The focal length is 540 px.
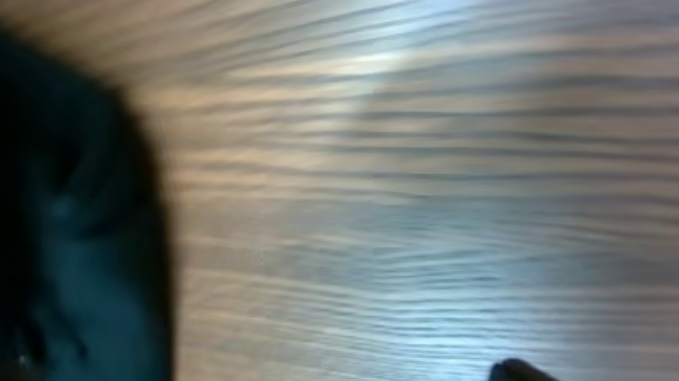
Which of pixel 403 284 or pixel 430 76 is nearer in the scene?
pixel 430 76

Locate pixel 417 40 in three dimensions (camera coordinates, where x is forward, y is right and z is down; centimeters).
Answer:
(18.3, 2.5, -4.9)

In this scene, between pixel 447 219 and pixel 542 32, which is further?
pixel 447 219

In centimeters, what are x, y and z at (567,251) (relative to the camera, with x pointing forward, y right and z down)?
(19.3, 7.5, 2.0)

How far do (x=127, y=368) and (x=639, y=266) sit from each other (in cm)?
21.8

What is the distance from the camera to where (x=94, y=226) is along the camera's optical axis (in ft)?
0.708

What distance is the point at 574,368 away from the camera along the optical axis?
20.7cm

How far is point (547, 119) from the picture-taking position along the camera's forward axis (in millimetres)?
181

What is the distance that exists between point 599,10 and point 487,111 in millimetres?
41

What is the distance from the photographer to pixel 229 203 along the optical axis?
22.5cm

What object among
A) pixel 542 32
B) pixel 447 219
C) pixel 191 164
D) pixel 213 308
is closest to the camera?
pixel 542 32

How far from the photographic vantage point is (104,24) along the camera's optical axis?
8.40 inches

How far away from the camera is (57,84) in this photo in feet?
0.728

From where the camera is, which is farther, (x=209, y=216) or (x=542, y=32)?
(x=209, y=216)

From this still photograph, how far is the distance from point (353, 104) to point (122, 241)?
11.3cm

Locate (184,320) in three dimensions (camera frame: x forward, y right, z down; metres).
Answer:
(0.256, -0.075, 0.063)

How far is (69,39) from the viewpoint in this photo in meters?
0.220

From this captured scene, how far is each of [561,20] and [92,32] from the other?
17.5 centimetres

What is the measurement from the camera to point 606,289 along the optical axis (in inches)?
7.64

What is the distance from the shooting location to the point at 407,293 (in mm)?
216

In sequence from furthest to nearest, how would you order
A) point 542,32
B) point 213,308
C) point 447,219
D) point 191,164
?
1. point 213,308
2. point 191,164
3. point 447,219
4. point 542,32

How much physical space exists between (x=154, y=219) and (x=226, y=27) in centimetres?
9.3
